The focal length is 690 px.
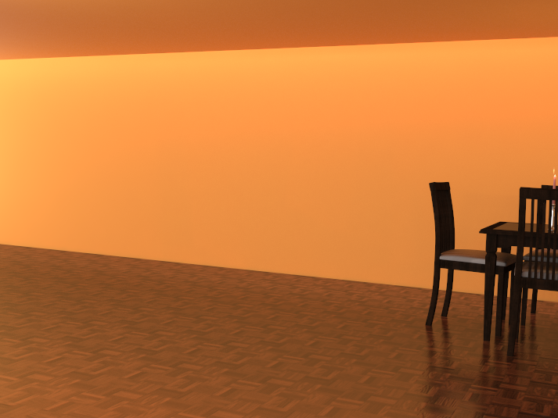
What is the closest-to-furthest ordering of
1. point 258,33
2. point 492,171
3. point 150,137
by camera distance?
point 258,33 → point 492,171 → point 150,137

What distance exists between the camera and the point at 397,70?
5095 mm

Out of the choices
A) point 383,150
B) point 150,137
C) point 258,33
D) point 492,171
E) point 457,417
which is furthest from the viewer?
point 150,137

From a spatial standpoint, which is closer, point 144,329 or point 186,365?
point 186,365

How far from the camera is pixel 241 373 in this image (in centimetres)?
286

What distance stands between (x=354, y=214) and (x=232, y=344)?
7.23 feet

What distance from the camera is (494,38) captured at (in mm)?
4361

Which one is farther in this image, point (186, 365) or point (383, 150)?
point (383, 150)

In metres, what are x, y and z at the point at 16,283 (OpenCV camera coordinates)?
(-1.78, 0.51, 4.77)

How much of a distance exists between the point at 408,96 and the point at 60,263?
3.08m

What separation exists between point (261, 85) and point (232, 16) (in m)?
1.56

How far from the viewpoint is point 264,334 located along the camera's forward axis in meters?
3.54

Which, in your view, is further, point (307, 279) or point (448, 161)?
point (307, 279)

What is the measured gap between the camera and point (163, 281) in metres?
5.01

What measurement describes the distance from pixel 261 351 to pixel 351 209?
7.50ft

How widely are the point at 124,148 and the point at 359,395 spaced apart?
13.6 feet

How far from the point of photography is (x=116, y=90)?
6204 mm

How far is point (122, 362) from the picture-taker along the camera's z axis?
2.96 metres

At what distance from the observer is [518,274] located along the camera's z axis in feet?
10.6

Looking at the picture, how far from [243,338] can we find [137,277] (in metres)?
1.92

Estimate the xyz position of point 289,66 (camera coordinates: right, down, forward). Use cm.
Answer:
(8, -112, 547)

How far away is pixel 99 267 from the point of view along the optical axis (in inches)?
219

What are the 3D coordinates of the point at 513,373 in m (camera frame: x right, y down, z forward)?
(1.01, 0.71, 2.98)
